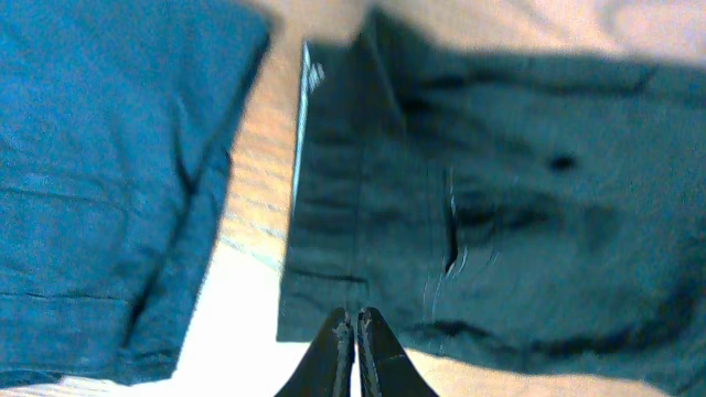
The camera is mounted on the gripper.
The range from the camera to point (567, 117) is 27.4cm.
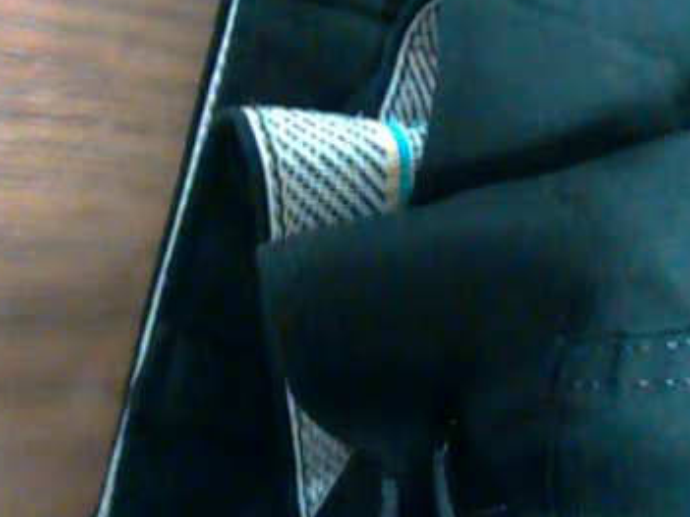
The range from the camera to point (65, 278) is 10.6cm.
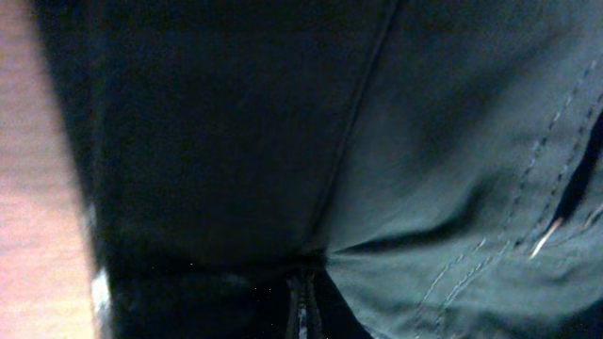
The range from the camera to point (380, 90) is 6.7cm.
